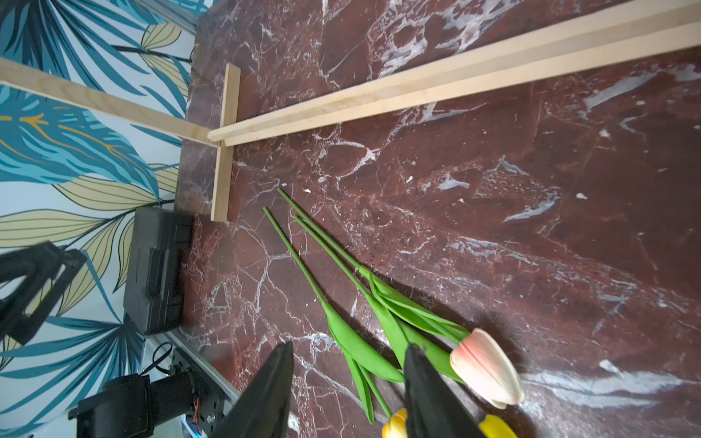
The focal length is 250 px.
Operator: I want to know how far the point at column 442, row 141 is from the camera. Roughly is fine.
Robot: Looks like 23 cm.
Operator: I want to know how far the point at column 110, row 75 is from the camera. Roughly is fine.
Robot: Looks like 57 cm.
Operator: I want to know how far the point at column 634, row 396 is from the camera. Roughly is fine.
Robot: Looks like 15 cm.
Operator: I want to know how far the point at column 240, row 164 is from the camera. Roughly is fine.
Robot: Looks like 44 cm.
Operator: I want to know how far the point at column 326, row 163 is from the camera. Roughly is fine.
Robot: Looks like 32 cm.
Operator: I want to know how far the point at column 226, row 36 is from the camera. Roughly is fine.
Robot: Looks like 52 cm.
